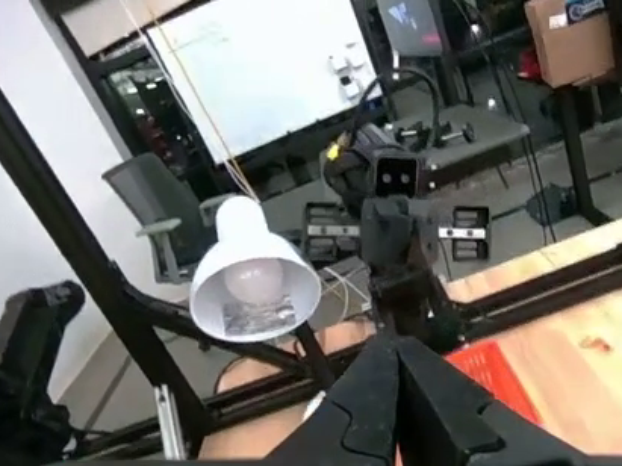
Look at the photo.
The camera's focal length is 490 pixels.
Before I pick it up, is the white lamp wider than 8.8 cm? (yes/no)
Yes

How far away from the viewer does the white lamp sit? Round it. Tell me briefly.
From the lens, the white lamp is about 51 cm away.

